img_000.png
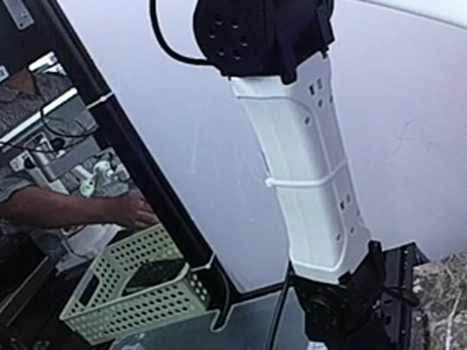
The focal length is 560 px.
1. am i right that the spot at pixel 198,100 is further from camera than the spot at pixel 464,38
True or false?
true
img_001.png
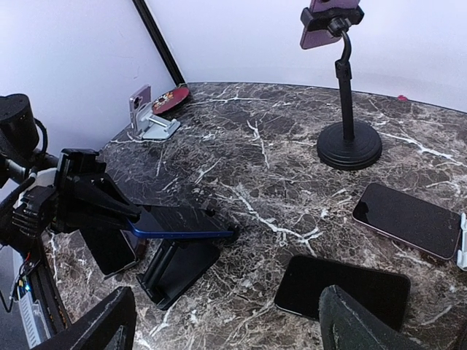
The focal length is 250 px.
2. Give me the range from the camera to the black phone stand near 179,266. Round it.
33 centimeters
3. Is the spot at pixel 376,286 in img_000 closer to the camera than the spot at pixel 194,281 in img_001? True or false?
false
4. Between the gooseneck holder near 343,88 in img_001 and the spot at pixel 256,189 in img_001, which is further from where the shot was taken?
the spot at pixel 256,189 in img_001
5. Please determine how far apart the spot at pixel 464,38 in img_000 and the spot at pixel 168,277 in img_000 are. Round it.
63 centimeters
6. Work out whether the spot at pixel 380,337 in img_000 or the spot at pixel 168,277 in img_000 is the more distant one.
the spot at pixel 168,277 in img_000
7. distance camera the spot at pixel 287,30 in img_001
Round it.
52 centimeters
